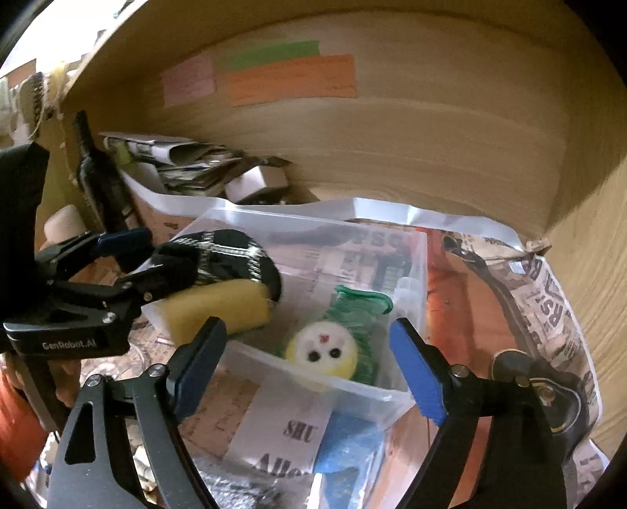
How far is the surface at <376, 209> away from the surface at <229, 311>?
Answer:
They're about 10.9 inches apart.
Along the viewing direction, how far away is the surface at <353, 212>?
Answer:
The surface at <353, 212> sits about 14.2 inches away.
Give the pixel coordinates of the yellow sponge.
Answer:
<219, 309>
